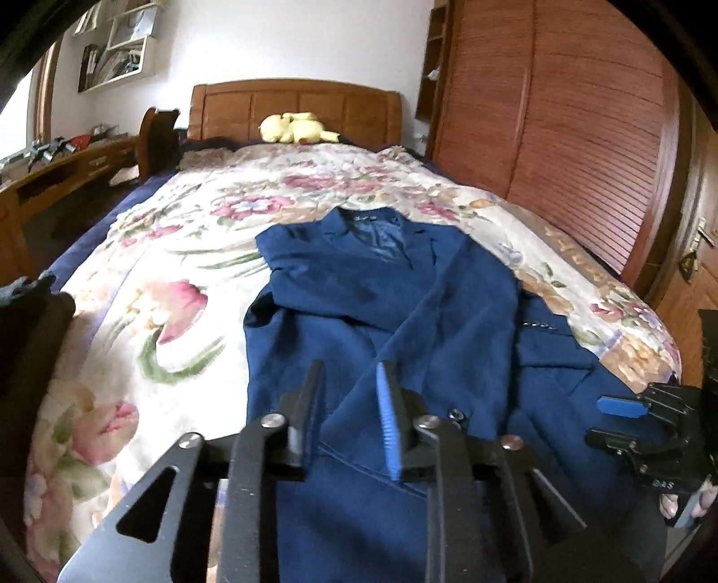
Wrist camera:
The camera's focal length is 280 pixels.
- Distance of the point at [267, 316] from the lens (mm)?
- 289 millimeters
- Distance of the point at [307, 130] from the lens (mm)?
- 1368 millimeters
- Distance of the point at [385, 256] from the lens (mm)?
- 453 millimeters
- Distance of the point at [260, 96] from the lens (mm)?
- 1300 millimeters
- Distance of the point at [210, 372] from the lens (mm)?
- 232 millimeters
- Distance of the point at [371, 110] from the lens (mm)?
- 1582 millimeters
